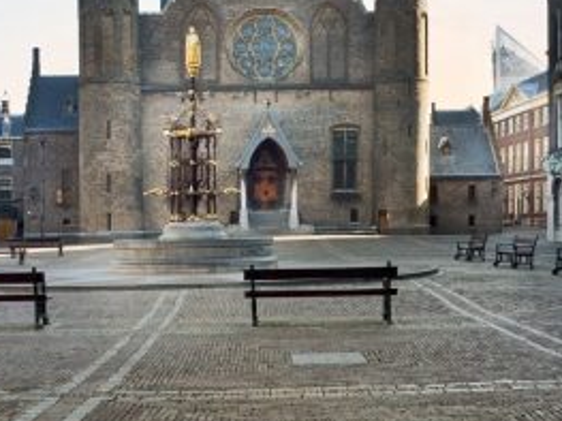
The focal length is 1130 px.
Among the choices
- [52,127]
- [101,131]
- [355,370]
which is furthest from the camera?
[52,127]

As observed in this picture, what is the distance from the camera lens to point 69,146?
221ft

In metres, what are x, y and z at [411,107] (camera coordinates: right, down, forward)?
(6.68, -5.34, 58.42)

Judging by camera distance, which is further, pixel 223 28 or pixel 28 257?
pixel 223 28

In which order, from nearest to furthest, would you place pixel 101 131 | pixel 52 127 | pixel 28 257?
pixel 28 257
pixel 101 131
pixel 52 127

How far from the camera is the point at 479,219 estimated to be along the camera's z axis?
66.9m

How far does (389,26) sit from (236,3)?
816 cm

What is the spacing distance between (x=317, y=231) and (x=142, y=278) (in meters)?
35.5

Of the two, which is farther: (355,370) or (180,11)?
(180,11)

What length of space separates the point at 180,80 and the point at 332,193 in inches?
388

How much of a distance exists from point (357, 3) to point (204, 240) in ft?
106

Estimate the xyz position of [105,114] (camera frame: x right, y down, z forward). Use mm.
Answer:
(-8943, -4935, 57271)

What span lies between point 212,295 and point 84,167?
37.9m

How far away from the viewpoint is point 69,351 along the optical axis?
12667mm

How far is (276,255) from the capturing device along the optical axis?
34480mm

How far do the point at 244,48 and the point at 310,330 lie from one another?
46179 millimetres

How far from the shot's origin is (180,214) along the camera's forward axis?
108 feet

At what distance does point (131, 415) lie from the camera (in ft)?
28.4

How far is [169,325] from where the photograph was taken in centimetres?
1533

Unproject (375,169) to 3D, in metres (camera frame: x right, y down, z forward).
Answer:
(4.86, -2.19, 59.33)

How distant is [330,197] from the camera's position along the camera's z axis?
59437mm

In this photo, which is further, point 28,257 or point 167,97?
point 167,97

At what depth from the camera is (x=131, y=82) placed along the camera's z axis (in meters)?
57.7
